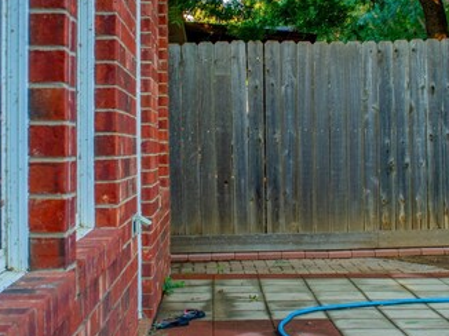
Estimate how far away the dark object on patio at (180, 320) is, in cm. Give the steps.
Endpoints: (158, 329), (202, 310)
Actual span ~ 30.6 cm
Span in the image = sqrt((202 - 158)**2 + (329 - 310)**2) = 48 px
Focal length ~ 780 px
Depth = focal length * actual span / span in the image = 780 * 30.6 / 48 = 497.2 cm
